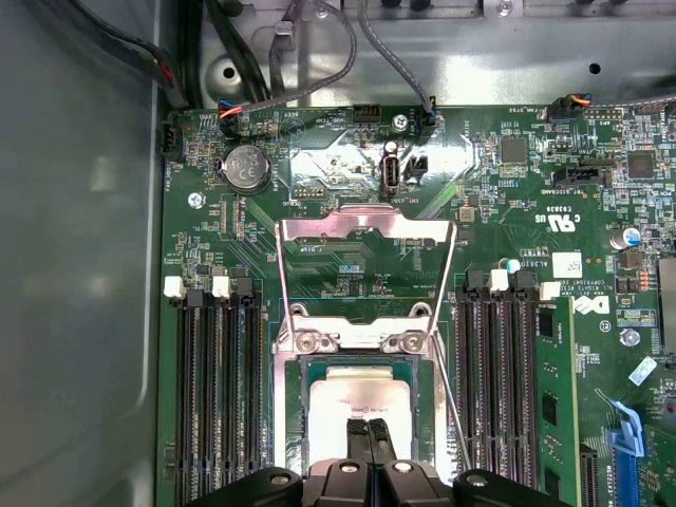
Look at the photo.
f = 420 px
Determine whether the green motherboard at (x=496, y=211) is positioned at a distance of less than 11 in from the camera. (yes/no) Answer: yes
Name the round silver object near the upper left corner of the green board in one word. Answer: Battery
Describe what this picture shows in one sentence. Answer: A black gripper reaches toward a processor in an open socket on a green motherboard, with memory slots on both sides, inside a metal case.
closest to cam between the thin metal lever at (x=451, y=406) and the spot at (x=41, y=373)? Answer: spot at (x=41, y=373)
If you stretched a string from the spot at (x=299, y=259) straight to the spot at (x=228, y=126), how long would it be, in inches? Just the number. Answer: 2.6
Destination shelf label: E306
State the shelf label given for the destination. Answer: The destination shelf label is E306.
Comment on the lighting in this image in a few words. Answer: Bright, with reflections on metal.
